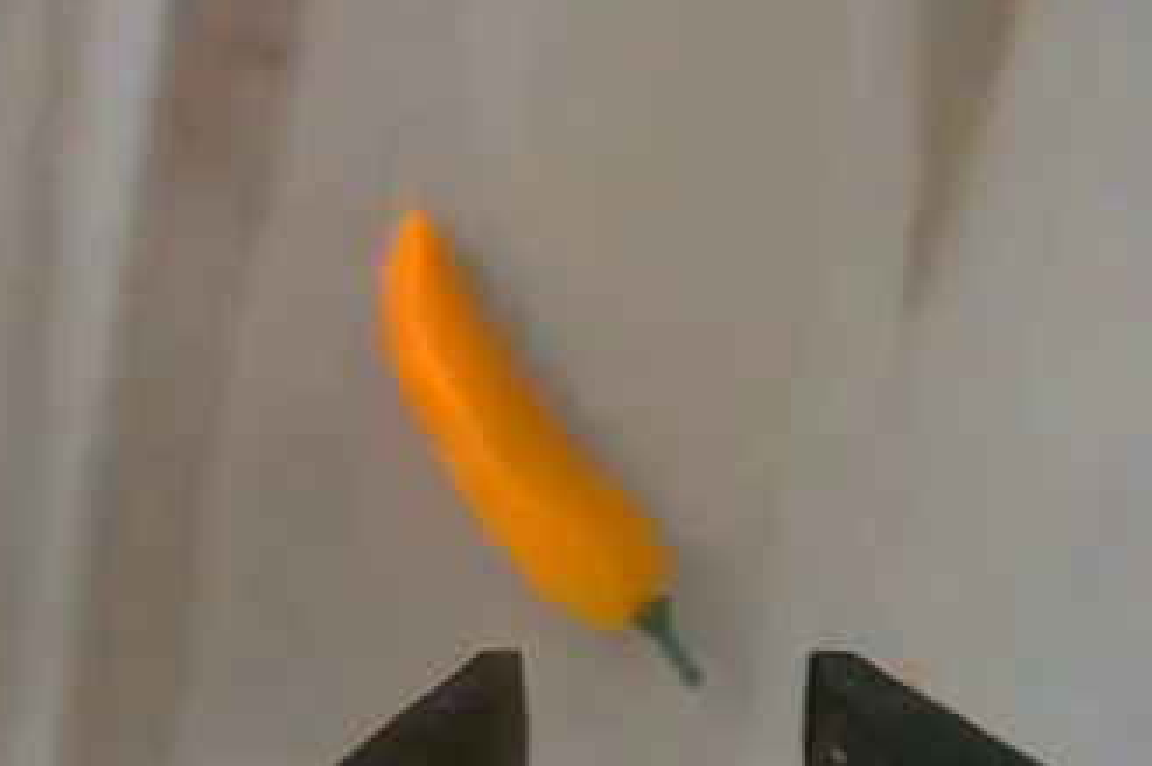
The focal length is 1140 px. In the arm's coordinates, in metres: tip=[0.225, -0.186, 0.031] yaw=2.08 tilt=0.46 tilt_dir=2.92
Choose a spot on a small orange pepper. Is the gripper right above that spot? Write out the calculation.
Small orange pepper: at (561, 519)
Where the gripper would land: (555, 657)
Gap right in the image ≈ -0.003 m
Gap up in the image ≈ 0.018 m
Image right, in the arm's axes = (cos(yaw), sin(yaw)) = (cos(2.08), sin(2.08)) = (-0.487, 0.873)
Image up, in the arm's axes = (-sin(yaw), cos(yaw)) = (-0.873, -0.487)
Move = gap right × image right + gap up × image up = -0.003 × (-0.487, 0.873) + 0.018 × (-0.873, -0.487) = (-0.014, -0.011) m
New position = tip + move = (0.225, -0.186) + (-0.014, -0.011) = (0.211, -0.197) m
Distance to move = √((-0.014)² + (-0.011)²) = 0.018 m
Lined up (within 0.02 m)? 0.018 < 0.02, so yes
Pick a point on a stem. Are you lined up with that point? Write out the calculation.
Stem: at (656, 620)
Where the gripper would land: (555, 657)
Gap right in the image ≈ 0.012 m
Gap up in the image ≈ 0.005 m
Image right, in the arm's axes = (cos(yaw), sin(yaw)) = (cos(2.08), sin(2.08)) = (-0.487, 0.873)
Image up, in the arm's axes = (-sin(yaw), cos(yaw)) = (-0.873, -0.487)
Move = gap right × image right + gap up × image up = 0.012 × (-0.487, 0.873) + 0.005 × (-0.873, -0.487) = (-0.010, 0.008) m
New position = tip + move = (0.225, -0.186) + (-0.010, 0.008) = (0.215, -0.178) m
Distance to move = √((-0.010)² + 0.008²) = 0.013 m
Lined up (within 0.02 m)? 0.013 < 0.02, so yes
